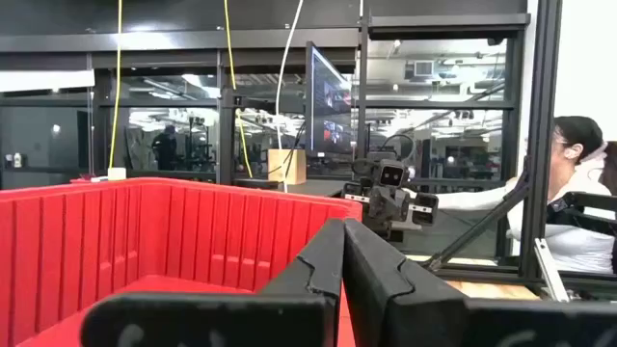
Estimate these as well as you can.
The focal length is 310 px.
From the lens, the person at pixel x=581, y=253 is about 72.2 centimetres away.
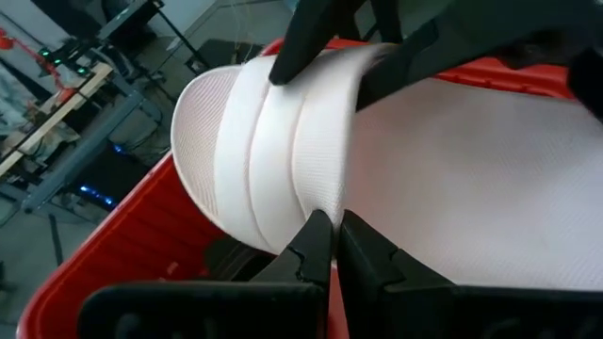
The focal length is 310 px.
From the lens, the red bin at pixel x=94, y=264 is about 43.7 centimetres away.
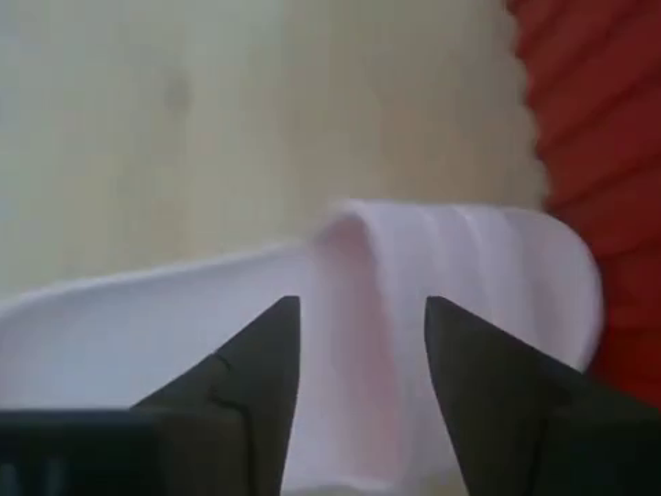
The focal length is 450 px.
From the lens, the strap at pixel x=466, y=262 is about 16.0 centimetres away.
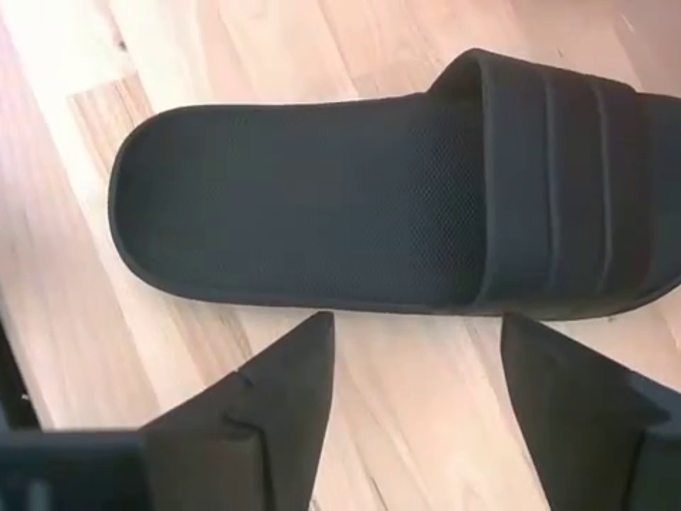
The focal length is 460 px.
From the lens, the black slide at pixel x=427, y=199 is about 18.7 centimetres away.
